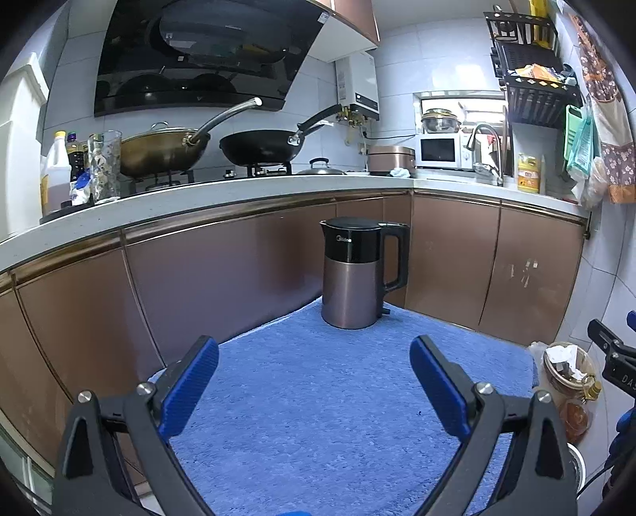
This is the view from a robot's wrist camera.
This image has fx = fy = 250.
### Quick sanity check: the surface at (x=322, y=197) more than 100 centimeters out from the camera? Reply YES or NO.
NO

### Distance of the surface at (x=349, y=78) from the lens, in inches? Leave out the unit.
48.1

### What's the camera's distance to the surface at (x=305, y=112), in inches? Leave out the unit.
47.9

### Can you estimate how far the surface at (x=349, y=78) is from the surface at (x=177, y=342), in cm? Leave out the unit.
167.0

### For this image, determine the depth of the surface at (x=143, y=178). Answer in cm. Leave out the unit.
52.9

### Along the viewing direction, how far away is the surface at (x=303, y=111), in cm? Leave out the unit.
120.3

